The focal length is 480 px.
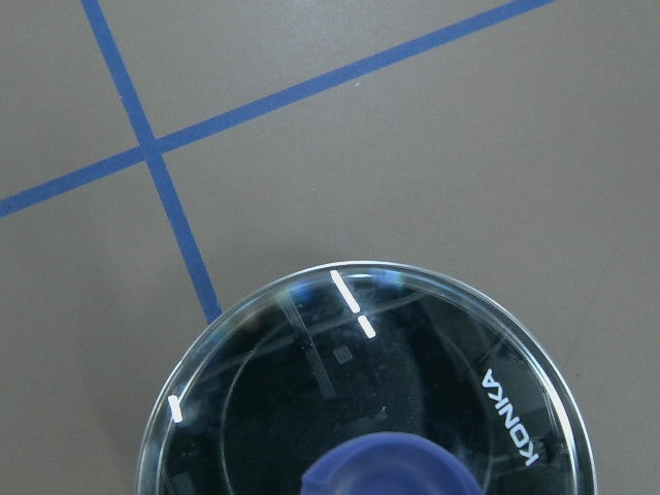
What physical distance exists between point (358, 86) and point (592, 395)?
0.24 meters

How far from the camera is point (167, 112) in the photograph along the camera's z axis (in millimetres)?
298

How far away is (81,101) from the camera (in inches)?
11.71

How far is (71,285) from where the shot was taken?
0.928ft

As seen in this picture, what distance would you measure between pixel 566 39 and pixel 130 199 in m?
0.30

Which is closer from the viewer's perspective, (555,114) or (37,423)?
(37,423)

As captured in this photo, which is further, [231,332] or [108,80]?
[108,80]

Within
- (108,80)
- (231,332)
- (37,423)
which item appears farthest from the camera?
(108,80)

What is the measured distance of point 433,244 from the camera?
29.2 centimetres

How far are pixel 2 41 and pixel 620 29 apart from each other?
401mm

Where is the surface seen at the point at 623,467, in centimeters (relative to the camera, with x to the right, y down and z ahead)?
(17.1, 12.7, 27.7)

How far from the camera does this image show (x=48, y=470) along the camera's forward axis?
0.881ft

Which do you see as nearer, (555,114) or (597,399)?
(597,399)

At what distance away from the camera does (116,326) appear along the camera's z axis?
0.28 meters

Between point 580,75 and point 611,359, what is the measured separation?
0.18 metres

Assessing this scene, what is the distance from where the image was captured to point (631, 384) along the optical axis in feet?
0.93

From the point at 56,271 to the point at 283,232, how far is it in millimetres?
136

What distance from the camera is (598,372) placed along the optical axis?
284 mm

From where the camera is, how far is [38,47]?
302 mm

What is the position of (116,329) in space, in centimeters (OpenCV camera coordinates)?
(-12.5, 4.7, 28.0)

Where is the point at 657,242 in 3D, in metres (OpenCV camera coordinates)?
(0.203, -0.004, 0.296)

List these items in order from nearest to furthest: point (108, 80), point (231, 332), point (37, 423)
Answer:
point (231, 332) → point (37, 423) → point (108, 80)

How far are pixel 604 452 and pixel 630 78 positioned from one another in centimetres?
23.5
